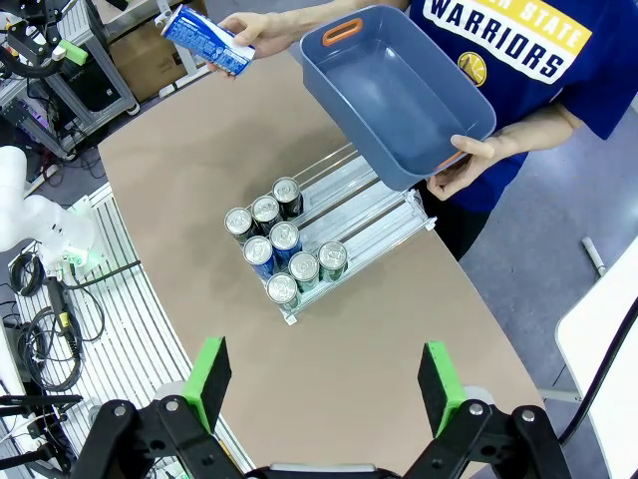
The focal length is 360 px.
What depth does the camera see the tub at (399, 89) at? Approx. 56.5 centimetres.
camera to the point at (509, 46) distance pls Approx. 42.3 centimetres.
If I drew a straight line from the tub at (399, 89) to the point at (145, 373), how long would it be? Approx. 87.4 centimetres.
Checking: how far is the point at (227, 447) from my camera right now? Approx. 77.7 centimetres.
